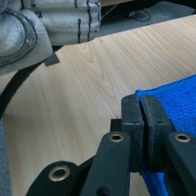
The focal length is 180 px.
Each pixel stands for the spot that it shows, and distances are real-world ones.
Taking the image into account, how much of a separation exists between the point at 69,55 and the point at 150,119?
233 millimetres

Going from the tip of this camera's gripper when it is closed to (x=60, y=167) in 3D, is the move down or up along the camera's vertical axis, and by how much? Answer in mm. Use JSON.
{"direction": "down", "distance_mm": 17}

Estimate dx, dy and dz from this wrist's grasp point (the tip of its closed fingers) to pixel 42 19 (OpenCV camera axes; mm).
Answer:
(-58, -55, 5)

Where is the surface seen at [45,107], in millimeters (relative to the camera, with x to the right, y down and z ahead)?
(-62, 11, 225)

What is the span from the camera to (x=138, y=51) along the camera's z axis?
286mm

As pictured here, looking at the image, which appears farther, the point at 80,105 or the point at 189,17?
the point at 189,17

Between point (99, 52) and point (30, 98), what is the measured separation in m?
0.12

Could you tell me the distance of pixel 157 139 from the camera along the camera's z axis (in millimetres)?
73

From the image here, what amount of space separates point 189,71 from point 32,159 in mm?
231

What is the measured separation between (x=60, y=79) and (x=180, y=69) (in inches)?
6.88

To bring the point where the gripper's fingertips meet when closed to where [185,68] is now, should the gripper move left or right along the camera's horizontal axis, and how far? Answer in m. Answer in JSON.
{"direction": "right", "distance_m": 0.108}

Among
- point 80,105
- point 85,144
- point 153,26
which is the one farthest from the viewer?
point 153,26

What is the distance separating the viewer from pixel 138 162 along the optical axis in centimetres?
7.9

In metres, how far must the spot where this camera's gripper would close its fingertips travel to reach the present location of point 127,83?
0.13

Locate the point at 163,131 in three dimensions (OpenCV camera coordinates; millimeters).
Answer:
(28, 14, 73)

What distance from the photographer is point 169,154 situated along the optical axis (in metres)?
0.07

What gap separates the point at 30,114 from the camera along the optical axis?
220 millimetres

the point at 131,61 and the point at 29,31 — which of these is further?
the point at 131,61

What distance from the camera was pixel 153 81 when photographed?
240 millimetres

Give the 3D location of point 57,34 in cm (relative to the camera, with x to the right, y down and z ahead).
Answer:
(-2.6, -4.2, 12.1)

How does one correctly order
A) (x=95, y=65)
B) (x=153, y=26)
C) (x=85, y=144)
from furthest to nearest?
(x=153, y=26) > (x=95, y=65) > (x=85, y=144)

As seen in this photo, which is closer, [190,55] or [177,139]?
[177,139]

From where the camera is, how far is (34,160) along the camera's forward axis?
0.18 m

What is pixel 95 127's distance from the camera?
0.660 feet

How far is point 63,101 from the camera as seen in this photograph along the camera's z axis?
22.9 cm

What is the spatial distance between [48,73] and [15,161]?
4.96 inches

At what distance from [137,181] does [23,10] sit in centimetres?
16.1
